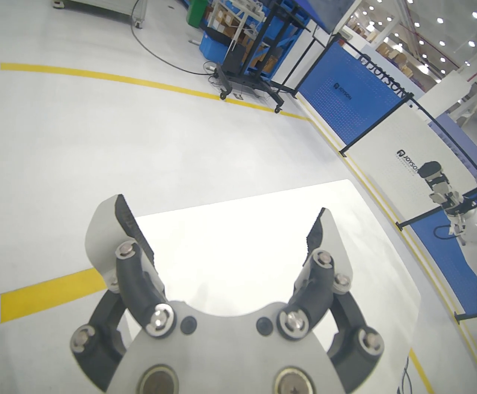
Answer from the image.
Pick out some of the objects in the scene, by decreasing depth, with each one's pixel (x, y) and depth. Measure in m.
1. cardboard box: [384, 49], 3.774 m
2. cardboard box: [209, 9], 2.866 m
3. blue partition panel: [348, 96], 2.840 m
4. green trash bin: [196, 8], 2.828 m
5. cardboard box: [268, 67], 2.714 m
6. cardboard box: [216, 24], 2.686 m
7. cardboard box: [230, 31], 2.613 m
8. cardboard box: [220, 16], 2.535 m
9. white partition panel: [391, 155], 2.531 m
10. cardboard box: [229, 18], 2.493 m
11. blue plastic bin: [214, 51], 2.418 m
12. black rolling stand: [232, 70], 2.064 m

